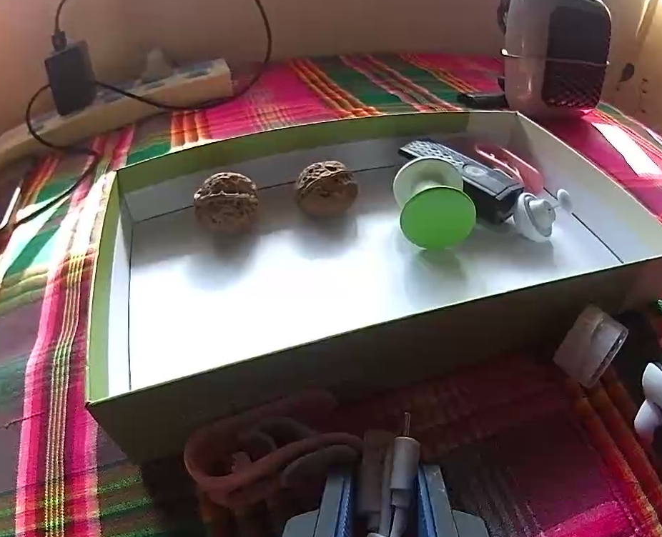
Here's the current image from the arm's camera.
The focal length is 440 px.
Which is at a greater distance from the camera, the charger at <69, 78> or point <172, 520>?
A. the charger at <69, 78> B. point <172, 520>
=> A. the charger at <69, 78>
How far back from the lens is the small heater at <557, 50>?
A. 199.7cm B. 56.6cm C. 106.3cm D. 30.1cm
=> D. 30.1cm
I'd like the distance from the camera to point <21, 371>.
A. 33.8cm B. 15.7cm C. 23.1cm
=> B. 15.7cm
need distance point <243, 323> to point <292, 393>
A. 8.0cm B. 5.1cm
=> B. 5.1cm
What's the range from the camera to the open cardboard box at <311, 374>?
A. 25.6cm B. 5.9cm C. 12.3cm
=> C. 12.3cm
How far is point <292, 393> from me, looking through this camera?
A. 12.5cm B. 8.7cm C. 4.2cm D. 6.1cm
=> A. 12.5cm
